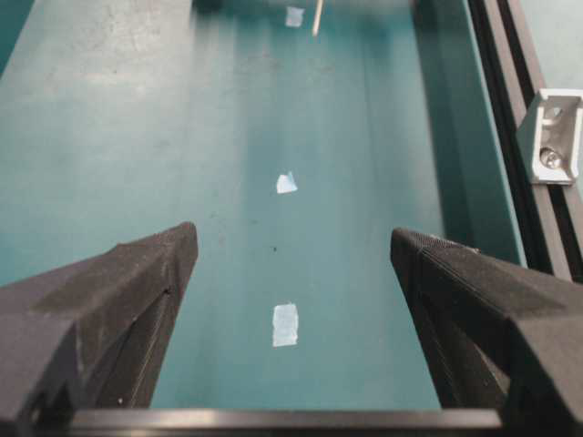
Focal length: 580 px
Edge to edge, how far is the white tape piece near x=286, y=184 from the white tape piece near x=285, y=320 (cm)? 5.7 centimetres
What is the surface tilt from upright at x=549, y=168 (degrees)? 88 degrees
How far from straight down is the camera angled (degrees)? 33 degrees
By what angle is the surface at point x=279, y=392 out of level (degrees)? 0 degrees
